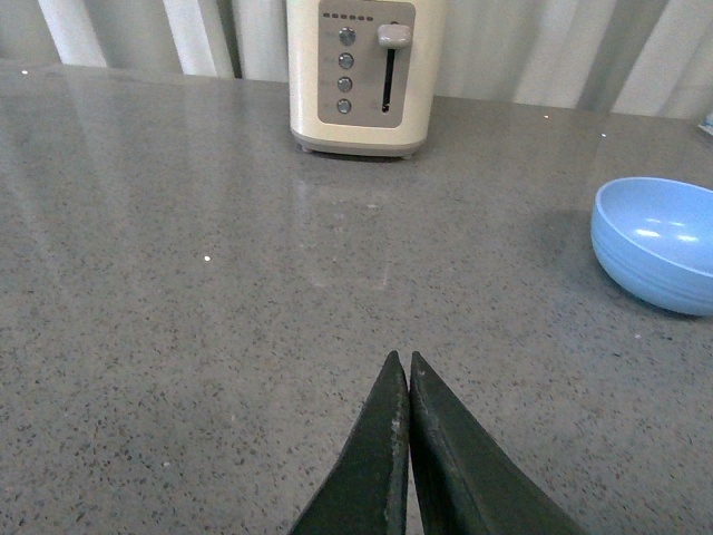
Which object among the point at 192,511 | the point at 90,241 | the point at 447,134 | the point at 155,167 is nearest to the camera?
the point at 192,511

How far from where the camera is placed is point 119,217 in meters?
0.412

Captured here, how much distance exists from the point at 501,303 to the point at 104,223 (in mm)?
356

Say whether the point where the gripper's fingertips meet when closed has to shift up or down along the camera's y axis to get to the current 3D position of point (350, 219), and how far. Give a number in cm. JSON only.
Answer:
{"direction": "up", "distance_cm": 7.5}

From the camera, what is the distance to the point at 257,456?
0.229 meters

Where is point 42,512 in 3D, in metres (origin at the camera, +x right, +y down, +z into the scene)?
(-0.143, 0.109, 0.201)

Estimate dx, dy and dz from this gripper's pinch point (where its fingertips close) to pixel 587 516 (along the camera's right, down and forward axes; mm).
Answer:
(101, 93, 106)

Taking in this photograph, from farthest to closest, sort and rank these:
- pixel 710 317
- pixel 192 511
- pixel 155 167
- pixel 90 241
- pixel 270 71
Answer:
1. pixel 270 71
2. pixel 155 167
3. pixel 90 241
4. pixel 710 317
5. pixel 192 511

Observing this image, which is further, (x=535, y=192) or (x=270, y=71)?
(x=270, y=71)

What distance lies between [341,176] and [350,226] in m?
0.099

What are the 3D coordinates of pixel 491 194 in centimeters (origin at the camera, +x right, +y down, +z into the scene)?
(15.0, -8.8, 48.9)

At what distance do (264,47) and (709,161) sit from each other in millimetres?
648

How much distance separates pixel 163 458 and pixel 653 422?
0.272 m

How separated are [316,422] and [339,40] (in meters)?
0.344

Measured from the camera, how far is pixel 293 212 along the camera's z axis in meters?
0.437

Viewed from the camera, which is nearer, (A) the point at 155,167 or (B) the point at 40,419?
(B) the point at 40,419

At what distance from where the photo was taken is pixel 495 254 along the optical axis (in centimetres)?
40.0

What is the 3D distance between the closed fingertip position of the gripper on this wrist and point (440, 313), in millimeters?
235

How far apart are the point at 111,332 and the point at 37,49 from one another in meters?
0.674

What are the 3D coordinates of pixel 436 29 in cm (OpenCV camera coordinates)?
(7.5, -23.0, 41.6)

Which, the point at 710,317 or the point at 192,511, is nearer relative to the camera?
the point at 192,511

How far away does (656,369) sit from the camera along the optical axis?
28.9 centimetres

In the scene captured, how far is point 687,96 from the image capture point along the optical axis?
682 mm

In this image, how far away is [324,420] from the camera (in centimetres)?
24.8

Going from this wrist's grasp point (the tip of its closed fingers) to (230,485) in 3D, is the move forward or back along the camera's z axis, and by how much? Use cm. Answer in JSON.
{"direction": "forward", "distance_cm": 11.3}

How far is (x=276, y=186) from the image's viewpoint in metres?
0.470

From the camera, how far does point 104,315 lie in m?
0.311
